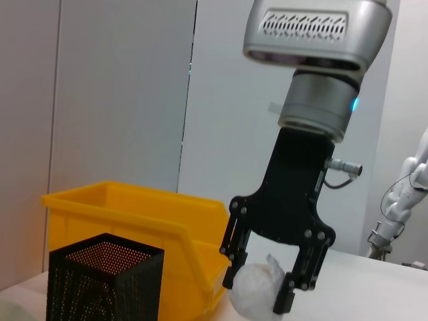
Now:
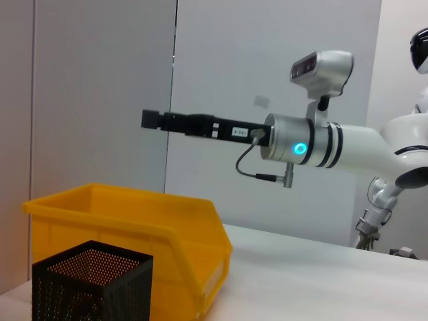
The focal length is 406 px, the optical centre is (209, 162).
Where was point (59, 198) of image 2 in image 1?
[76, 193]
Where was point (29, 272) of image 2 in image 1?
[44, 263]
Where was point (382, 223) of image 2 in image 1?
[395, 236]
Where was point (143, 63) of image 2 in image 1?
[161, 67]
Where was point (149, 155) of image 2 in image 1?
[163, 157]
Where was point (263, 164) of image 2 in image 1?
hidden
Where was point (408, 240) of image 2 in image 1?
[421, 255]
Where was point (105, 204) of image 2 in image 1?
[119, 201]
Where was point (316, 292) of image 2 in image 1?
[323, 297]
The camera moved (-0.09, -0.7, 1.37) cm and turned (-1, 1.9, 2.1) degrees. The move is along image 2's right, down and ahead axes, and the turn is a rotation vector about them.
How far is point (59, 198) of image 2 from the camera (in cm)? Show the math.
Same point in image 1: (76, 193)
Lens distortion: small
Corrected for the turn = (76, 193) rotated by (1, -1.9, -2.1) degrees = (62, 191)
Shift in y = 191 - 198 = -7 px, too small to triangulate
Depth by eye ≈ 51.1 cm
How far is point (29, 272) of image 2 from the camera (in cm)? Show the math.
Same point in image 1: (44, 263)
Lens distortion: small
Corrected for the turn = (44, 263) rotated by (1, -1.9, -2.1) degrees = (33, 263)
Shift in y = 263 - 272 = -9 px, too small to triangulate
Depth by eye ≈ 54.1 cm
